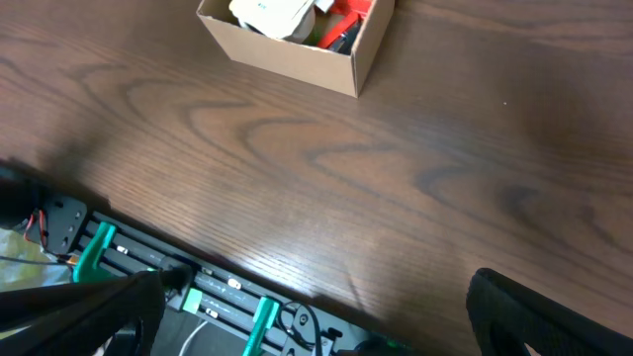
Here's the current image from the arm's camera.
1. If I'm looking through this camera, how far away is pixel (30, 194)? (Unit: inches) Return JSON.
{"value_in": 16.5}
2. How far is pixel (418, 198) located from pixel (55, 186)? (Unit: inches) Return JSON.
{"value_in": 19.7}
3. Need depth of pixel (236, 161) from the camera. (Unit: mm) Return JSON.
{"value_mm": 419}
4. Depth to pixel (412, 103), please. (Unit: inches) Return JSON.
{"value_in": 15.6}
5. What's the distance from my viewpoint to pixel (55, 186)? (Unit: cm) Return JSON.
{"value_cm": 45.9}
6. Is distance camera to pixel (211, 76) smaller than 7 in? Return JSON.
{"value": false}
